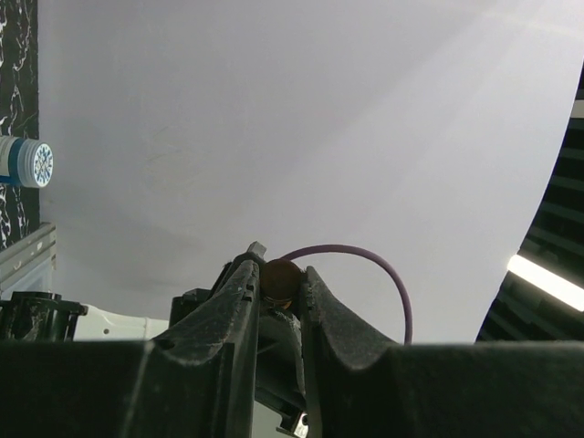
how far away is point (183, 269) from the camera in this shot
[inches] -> 30.6 inches.
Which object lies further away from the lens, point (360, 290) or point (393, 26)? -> Point (360, 290).
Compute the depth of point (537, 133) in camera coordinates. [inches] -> 31.1 inches.
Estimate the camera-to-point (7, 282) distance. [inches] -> 23.4 inches.
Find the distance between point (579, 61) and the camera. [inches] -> 30.0 inches.
